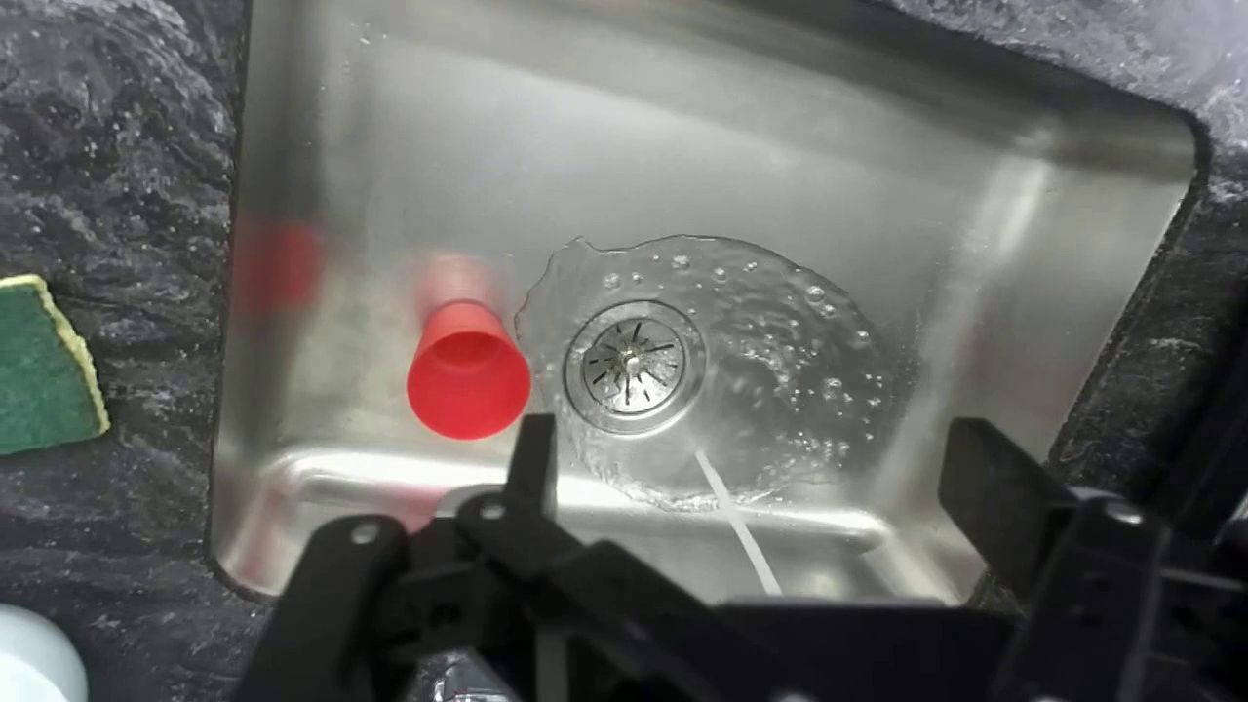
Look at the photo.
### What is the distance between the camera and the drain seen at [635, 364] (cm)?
55.6 cm

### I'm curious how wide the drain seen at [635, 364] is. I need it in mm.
110 mm

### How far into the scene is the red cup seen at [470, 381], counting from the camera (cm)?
51.3 cm

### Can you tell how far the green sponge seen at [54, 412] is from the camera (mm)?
329 mm

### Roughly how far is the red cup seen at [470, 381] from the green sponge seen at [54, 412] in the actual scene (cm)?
23.8 cm

